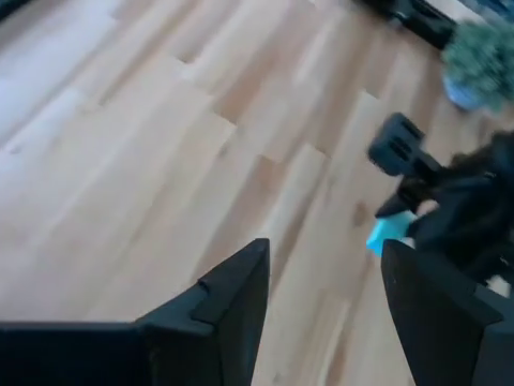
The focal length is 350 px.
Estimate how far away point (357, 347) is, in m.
0.388
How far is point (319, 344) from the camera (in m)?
0.375
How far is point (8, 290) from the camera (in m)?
0.296
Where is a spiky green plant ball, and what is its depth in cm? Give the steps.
Location: (494, 59)
Endpoints: (493, 21), (493, 108)
Apparent size = 108 - 21 = 87 px
Physical size ~ 12.6 cm
Depth = focal length * physical size / apparent size = 350 * 12.6 / 87 = 50.7 cm
